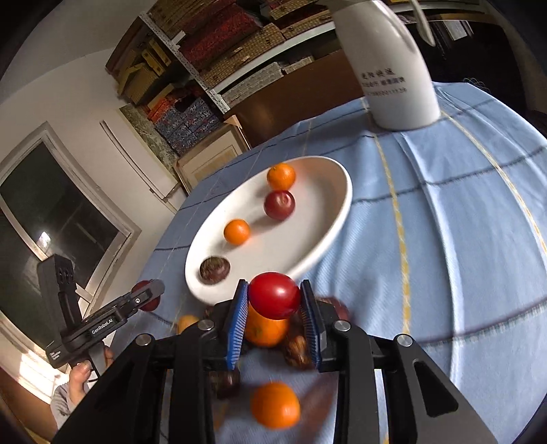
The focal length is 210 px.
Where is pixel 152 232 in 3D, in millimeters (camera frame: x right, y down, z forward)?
(-852, -3, 1293)

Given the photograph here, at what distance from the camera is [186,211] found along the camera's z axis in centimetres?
59.5

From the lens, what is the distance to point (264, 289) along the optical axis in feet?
0.368

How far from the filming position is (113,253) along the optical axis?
43.25 inches

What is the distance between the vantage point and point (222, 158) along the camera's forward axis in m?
1.269

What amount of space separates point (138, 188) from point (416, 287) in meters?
1.577

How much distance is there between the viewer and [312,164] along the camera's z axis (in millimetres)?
302

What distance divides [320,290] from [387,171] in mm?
179

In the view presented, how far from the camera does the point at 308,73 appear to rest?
0.855 m

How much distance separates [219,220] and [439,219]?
331 mm

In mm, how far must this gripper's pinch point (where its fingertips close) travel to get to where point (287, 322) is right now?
53

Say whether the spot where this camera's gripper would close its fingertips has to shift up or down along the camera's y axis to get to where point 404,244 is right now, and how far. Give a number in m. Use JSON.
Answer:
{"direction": "up", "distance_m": 0.026}

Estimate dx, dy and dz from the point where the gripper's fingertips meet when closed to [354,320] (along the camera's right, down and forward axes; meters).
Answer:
(0.063, 0.035, 0.023)

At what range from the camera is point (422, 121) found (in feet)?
0.817

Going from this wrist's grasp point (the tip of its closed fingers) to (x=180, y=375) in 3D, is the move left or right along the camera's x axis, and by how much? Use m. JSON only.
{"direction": "left", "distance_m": 0.028}

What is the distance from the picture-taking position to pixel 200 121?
1261 millimetres

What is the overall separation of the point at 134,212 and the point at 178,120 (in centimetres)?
73.8

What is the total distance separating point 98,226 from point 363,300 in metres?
1.551

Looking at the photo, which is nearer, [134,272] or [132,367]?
[132,367]

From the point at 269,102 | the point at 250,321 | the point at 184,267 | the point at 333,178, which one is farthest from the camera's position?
the point at 269,102

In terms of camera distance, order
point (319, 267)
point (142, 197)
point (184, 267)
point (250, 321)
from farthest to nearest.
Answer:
point (142, 197), point (184, 267), point (319, 267), point (250, 321)

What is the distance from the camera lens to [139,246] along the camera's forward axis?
46.91 inches

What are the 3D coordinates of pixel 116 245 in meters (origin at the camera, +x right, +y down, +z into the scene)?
(-1.067, 0.086, 1.123)

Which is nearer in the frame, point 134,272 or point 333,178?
point 333,178

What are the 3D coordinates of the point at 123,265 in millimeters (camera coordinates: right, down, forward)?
(-949, 204, 1058)

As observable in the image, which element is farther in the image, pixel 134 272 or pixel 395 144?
pixel 134 272

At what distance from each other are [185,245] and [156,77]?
1389 mm
